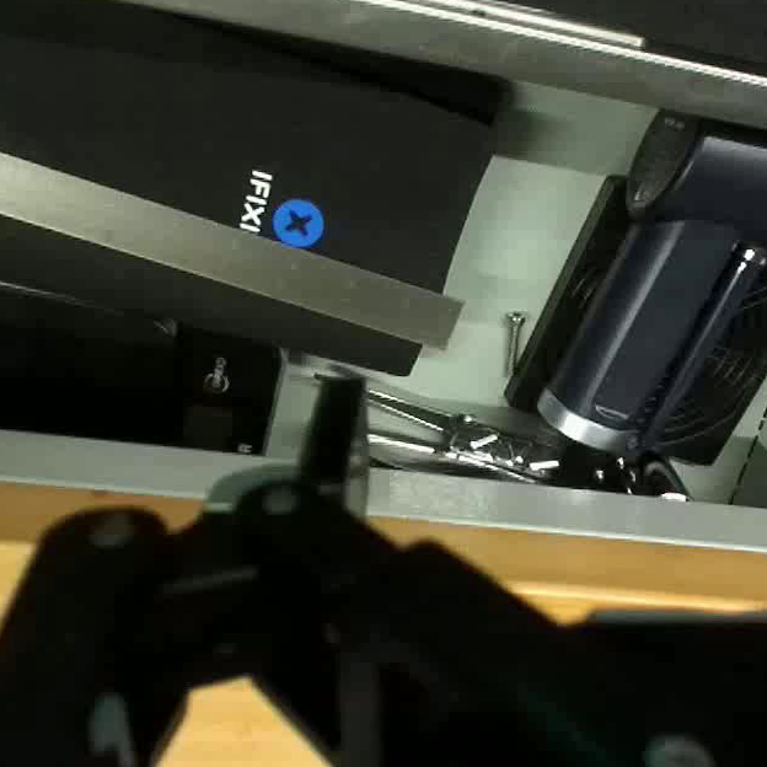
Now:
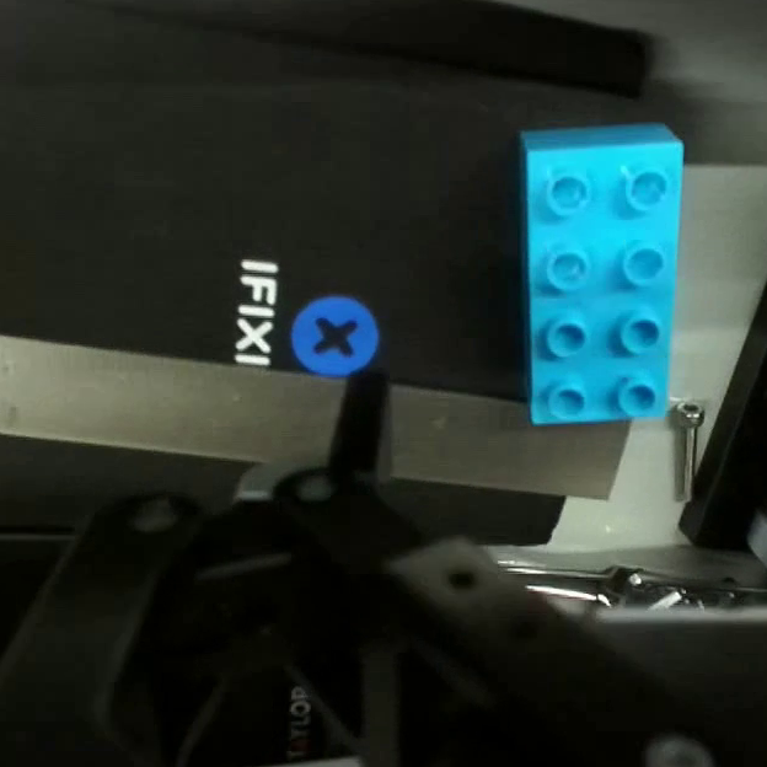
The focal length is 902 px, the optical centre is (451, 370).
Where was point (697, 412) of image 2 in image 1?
[520, 317]
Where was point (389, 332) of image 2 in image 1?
[330, 226]
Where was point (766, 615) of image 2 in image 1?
on the gripper
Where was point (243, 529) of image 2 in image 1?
on the gripper
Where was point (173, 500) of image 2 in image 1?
on the gripper
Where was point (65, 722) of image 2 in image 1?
on the gripper
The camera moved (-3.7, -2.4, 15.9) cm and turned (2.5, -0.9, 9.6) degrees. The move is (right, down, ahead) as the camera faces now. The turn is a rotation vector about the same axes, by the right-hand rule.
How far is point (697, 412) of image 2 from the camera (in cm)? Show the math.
Same point in image 1: (520, 317)
Lens distortion: small
Corrected for the turn = (520, 317) rotated by (-2.5, 0.9, -9.6) degrees = (528, 344)
Shift in x = 528 - 697 = -169 px
Pixels from centre = 528 - 451 = 77 px
Depth = (focal length * move right - pixels from centre * move ahead) / shift = (902 * (-3.7) - 77 * 15.9) / (-169) = (-3337.4 - 1224.3) / (-169) = -4561.7 / (-169) = 27.0 cm
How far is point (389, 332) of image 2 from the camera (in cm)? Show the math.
Same point in image 1: (330, 226)
Lens distortion: small
Corrected for the turn = (330, 226) rotated by (-2.5, 0.9, -9.6) degrees = (326, 287)
Shift in x = 326 - 389 = -63 px
Pixels from centre = 326 - 451 = -125 px
Depth = (focal length * move right - pixels from centre * move ahead) / shift = (902 * (-3.7) - (-125) * 15.9) / (-63) = (-3337.4 - (-1987.5)) / (-63) = -1349.9 / (-63) = 21.4 cm
